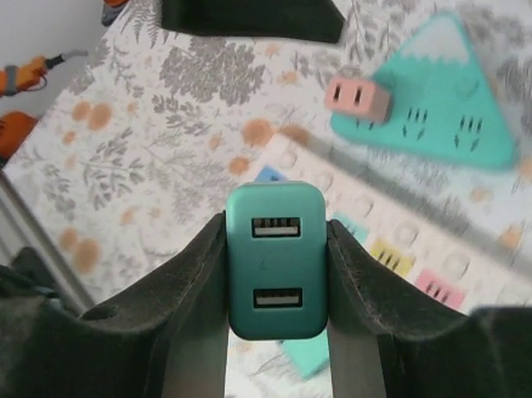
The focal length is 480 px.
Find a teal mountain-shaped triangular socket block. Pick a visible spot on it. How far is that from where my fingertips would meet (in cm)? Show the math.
Where the fingertips would meet: pixel (279, 228), depth ~ 14.9 cm
Teal mountain-shaped triangular socket block: pixel (441, 102), depth ~ 37.6 cm
Ahead = object depth - fingertip depth = 37.6 - 14.9 = 22.7 cm
Right of the fingertips ~ 12.5 cm
Down from the fingertips ~ -7.0 cm
Distance = sqrt(ahead**2 + right**2 + down**2) = sqrt(22.7**2 + 12.5**2 + (-7.0)**2) = 26.8 cm
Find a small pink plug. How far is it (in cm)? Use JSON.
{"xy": [356, 98], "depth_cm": 36.5}
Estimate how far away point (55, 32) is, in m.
0.70
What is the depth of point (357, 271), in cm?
10.1
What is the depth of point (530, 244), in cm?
34.8
